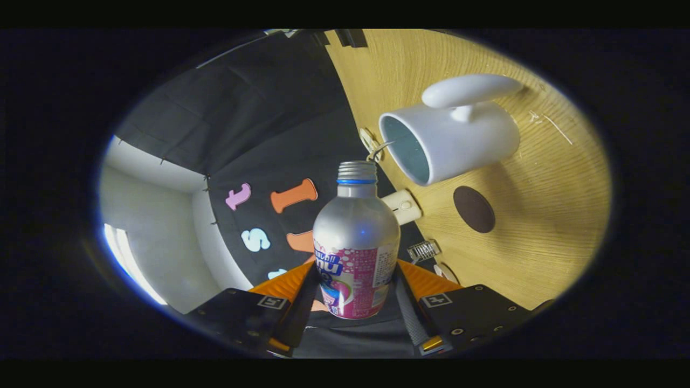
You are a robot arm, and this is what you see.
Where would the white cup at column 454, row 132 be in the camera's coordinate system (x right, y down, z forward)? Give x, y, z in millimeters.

61, -46, 82

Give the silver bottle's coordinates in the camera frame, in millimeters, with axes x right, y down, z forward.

4, 15, 99

